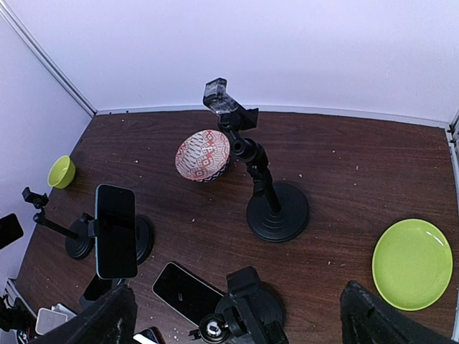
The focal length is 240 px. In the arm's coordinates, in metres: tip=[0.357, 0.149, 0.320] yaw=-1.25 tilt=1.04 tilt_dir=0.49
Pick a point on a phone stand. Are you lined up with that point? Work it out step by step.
Phone stand: at (249, 315)
Where the gripper would land if lowered vertically: (289, 309)
Offset right in the image ≈ -0.015 m
Offset up in the image ≈ -0.007 m
Image right, in the arm's axes = (cos(yaw), sin(yaw)) = (cos(-1.25), sin(-1.25)) = (0.315, -0.949)
Image up, in the arm's axes = (-sin(yaw), cos(yaw)) = (0.949, 0.315)
Move = offset right * image right + offset up * image up = -0.015 * (0.315, -0.949) + (-0.007) * (0.949, 0.315) = (-0.011, 0.012) m
New position = tip + move = (0.357, 0.149) + (-0.011, 0.012) = (0.346, 0.161) m
Length of the move = sqrt((-0.011)^2 + 0.012^2) = 0.016 m
Lined up (within 0.02 m)? 0.016 < 0.02, so yes
